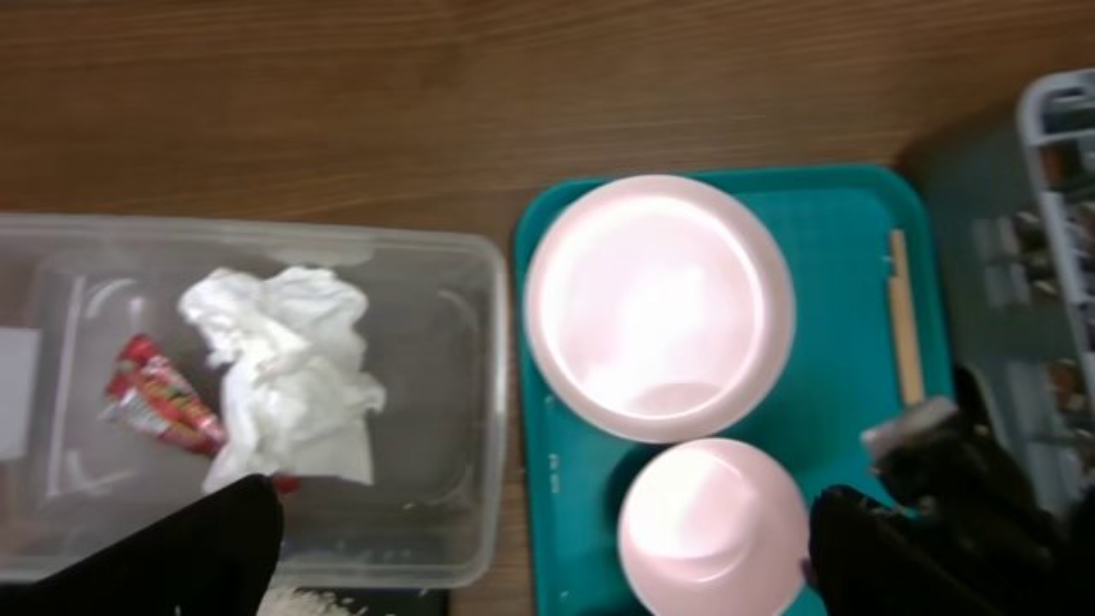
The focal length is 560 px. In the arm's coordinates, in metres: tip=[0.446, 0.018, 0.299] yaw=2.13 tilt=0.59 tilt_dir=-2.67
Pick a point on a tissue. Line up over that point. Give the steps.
Tissue: at (276, 324)
Where the gripper would land: (523, 414)
Gap right in the image ~ -0.150 m
Gap up in the image ~ 0.054 m
Image right, in the arm's axes = (cos(yaw), sin(yaw)) = (cos(2.13), sin(2.13)) = (-0.531, 0.848)
Image up, in the arm's axes = (-sin(yaw), cos(yaw)) = (-0.848, -0.531)
Move = gap right * image right + gap up * image up = -0.150 * (-0.531, 0.848) + 0.054 * (-0.848, -0.531) = (0.034, -0.156) m
New position = tip + move = (0.446, 0.018) + (0.034, -0.156) = (0.480, -0.138) m
Length of the move = sqrt(0.034**2 + (-0.156)**2) = 0.160 m
Lined up already (within 0.02 m)? 0.160 >= 0.02, so no
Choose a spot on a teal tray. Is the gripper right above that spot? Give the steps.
Teal tray: at (830, 207)
Where the gripper would land: (523, 414)
Gap right in the image ~ 0.231 m
Gap up in the image ~ 0.154 m
Image right, in the arm's axes = (cos(yaw), sin(yaw)) = (cos(2.13), sin(2.13)) = (-0.531, 0.848)
Image up, in the arm's axes = (-sin(yaw), cos(yaw)) = (-0.848, -0.531)
Move = gap right * image right + gap up * image up = 0.231 * (-0.531, 0.848) + 0.154 * (-0.848, -0.531) = (-0.253, 0.114) m
New position = tip + move = (0.446, 0.018) + (-0.253, 0.114) = (0.193, 0.132) m
Length of the move = sqrt((-0.253)**2 + 0.114**2) = 0.277 m
Lined up (within 0.02 m)? 0.277 >= 0.02, so no
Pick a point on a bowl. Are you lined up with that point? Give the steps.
Bowl: at (659, 293)
Where the gripper would land: (523, 414)
Gap right in the image ~ 0.098 m
Gap up in the image ~ 0.086 m
Image right, in the arm's axes = (cos(yaw), sin(yaw)) = (cos(2.13), sin(2.13)) = (-0.531, 0.848)
Image up, in the arm's axes = (-sin(yaw), cos(yaw)) = (-0.848, -0.531)
Move = gap right * image right + gap up * image up = 0.098 * (-0.531, 0.848) + 0.086 * (-0.848, -0.531) = (-0.125, 0.037) m
New position = tip + move = (0.446, 0.018) + (-0.125, 0.037) = (0.321, 0.055) m
Length of the move = sqrt((-0.125)**2 + 0.037**2) = 0.130 m
Lined up (within 0.02 m)? 0.130 >= 0.02, so no
